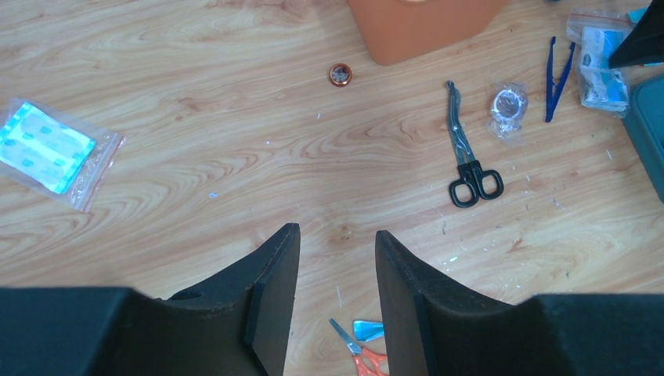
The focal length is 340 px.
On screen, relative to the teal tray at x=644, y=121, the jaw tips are lower.
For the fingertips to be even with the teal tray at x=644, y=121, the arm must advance 23 centimeters.
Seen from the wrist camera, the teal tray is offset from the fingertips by 35 centimeters to the right.
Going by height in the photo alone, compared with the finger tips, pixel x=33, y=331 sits lower.
